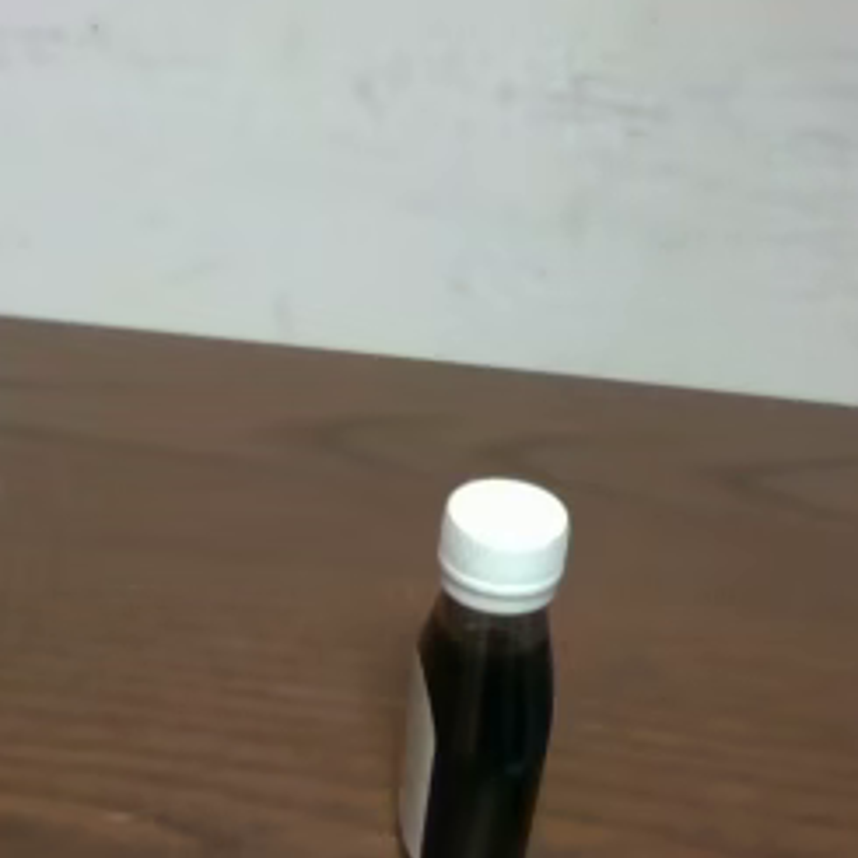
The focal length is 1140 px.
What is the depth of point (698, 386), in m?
0.636
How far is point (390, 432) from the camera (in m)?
0.544
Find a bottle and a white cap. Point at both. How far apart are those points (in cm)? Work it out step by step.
Bottle: at (481, 698), depth ≈ 27.6 cm
White cap: at (502, 541), depth ≈ 25.9 cm
Offset across the image ≈ 3.8 cm
Depth offset = 27.6 - 25.9 = 1.7 cm
Total distance = sqrt(offset across the image^2 + depth offset^2) = sqrt(3.8^2 + 1.7^2) = 4.2 cm
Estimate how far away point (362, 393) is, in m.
0.573
